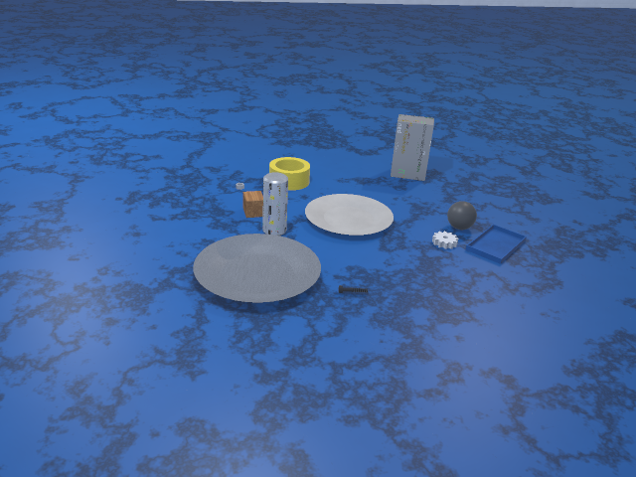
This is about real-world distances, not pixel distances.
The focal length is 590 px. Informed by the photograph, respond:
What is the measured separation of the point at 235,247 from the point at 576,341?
0.68 metres

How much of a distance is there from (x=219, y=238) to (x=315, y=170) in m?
0.45

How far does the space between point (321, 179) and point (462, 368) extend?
2.488 feet

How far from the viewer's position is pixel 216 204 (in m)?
1.42

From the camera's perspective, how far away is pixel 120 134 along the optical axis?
1.78m

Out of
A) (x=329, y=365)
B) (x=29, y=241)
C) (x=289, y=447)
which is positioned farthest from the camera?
(x=29, y=241)

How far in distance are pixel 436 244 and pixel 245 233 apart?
0.43 m

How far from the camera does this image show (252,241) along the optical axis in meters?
1.25

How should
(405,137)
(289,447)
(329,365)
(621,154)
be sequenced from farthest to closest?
1. (621,154)
2. (405,137)
3. (329,365)
4. (289,447)

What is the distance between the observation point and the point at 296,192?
1.51 meters

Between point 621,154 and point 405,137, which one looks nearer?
point 405,137

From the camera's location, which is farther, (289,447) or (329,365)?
(329,365)

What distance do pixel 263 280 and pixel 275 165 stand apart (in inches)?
19.10

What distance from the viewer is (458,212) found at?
4.404 feet

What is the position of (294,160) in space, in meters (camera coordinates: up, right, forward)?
(0.208, -0.062, 1.568)

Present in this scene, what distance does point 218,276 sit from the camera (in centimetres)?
114.2

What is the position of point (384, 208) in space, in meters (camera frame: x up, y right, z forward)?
(0.073, 0.160, 1.422)

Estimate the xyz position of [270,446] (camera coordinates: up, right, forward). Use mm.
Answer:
(-284, -64, 804)

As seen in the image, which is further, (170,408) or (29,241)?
(29,241)

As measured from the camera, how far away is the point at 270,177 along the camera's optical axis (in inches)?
49.26

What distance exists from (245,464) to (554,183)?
4.086 feet

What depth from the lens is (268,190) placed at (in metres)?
1.25

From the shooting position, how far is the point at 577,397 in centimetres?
92.1
